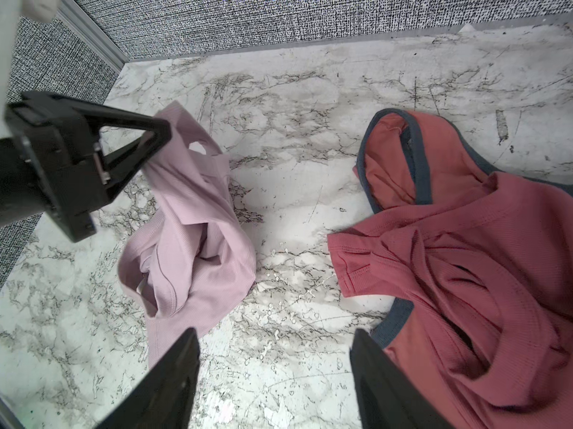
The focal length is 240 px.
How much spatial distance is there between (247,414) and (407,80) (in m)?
0.46

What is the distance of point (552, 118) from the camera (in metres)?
0.28

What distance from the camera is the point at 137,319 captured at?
0.36 m

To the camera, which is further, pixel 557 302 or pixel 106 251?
pixel 106 251

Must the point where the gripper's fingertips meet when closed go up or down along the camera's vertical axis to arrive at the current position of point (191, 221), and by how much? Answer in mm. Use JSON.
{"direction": "up", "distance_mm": 41}

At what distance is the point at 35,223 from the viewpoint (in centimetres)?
57.1

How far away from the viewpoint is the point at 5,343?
43.5 centimetres

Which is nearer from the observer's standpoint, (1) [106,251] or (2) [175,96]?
(1) [106,251]

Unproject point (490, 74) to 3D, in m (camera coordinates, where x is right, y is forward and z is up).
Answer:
(0.262, 0.314, 0.170)

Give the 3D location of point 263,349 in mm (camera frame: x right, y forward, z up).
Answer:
(-29, 297, -153)

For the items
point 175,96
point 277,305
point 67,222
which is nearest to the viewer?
point 67,222

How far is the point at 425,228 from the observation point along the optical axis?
24.8 centimetres

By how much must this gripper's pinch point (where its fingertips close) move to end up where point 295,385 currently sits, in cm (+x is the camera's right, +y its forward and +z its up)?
(1.5, 18.0, -13.1)

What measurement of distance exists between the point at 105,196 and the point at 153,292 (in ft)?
0.72

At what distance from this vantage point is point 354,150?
0.34 metres

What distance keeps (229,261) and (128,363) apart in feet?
0.70

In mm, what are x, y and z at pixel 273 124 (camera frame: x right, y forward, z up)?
(-22, 399, 143)

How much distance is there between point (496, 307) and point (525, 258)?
0.137 ft

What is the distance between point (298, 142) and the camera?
1.225ft

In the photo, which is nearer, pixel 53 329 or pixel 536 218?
pixel 536 218

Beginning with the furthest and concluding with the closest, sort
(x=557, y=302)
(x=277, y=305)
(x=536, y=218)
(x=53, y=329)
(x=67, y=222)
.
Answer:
1. (x=53, y=329)
2. (x=277, y=305)
3. (x=536, y=218)
4. (x=557, y=302)
5. (x=67, y=222)

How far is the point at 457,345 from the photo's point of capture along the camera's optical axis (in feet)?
0.72

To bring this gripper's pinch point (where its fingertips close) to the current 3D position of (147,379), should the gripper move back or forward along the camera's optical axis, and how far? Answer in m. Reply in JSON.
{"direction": "back", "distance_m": 0.027}

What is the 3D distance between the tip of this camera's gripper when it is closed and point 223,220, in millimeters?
169

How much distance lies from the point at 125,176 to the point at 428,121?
12.92 inches

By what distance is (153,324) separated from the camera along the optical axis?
0.34 metres

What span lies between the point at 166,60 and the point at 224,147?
33.5 cm
